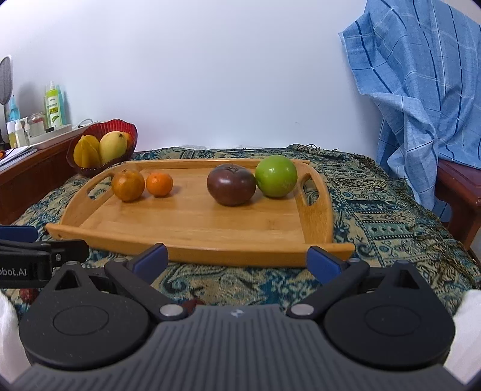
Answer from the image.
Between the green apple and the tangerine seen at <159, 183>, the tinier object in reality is the tangerine.
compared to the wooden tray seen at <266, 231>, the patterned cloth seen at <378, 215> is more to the right in this shot.
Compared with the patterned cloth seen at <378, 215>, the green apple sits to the left in the photo.
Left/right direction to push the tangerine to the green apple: right.
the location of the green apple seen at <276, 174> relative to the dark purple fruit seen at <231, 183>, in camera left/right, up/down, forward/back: 5.8 cm to the right, 1.2 cm up and 0.7 cm forward
